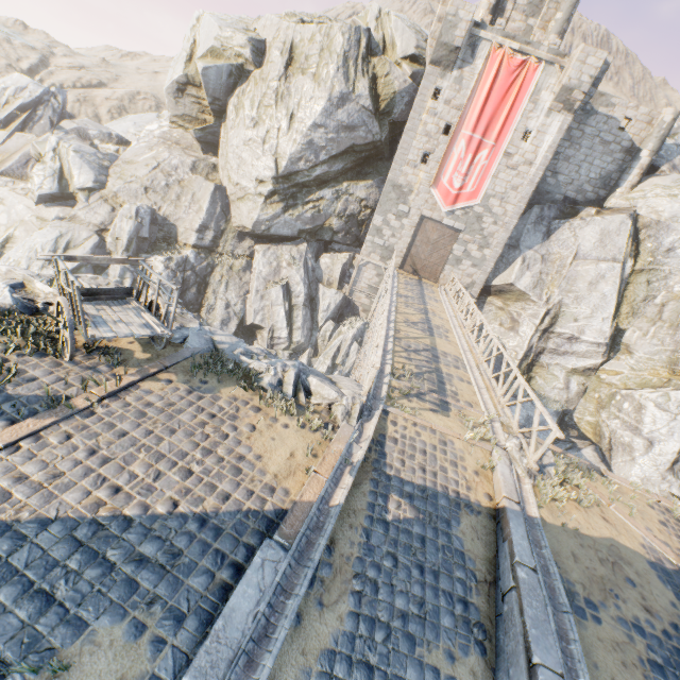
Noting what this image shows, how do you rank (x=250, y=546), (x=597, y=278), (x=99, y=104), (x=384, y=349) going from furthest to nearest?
(x=99, y=104), (x=597, y=278), (x=384, y=349), (x=250, y=546)

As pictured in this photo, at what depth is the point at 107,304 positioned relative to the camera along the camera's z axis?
7.28 metres

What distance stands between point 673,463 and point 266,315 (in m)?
24.5

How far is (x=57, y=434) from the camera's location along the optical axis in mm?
5105

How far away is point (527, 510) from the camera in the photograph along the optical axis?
6.98 meters

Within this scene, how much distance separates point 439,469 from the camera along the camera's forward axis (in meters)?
7.50

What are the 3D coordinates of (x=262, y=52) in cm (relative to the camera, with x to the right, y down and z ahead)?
(-559, -2086, 2467)

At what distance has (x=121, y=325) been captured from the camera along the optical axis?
6.49 m

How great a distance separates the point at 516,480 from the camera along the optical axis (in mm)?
7613

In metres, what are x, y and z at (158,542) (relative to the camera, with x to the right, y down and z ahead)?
(-2.28, 2.55, 4.28)

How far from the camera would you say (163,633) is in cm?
355

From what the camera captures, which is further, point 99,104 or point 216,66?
point 99,104

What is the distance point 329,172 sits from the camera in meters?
23.7

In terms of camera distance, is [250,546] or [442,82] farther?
[442,82]

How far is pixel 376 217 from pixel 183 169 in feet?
51.0

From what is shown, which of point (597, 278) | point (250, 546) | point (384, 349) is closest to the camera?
point (250, 546)

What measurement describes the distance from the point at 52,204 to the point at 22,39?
1777 inches

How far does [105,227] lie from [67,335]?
22547 millimetres

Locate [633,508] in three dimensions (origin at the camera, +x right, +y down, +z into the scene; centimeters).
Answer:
(705, 404, 816)

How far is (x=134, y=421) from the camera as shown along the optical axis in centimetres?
576

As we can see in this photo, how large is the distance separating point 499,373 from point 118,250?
2455 centimetres

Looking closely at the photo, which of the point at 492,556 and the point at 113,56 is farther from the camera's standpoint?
the point at 113,56

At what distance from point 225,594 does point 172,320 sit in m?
4.73
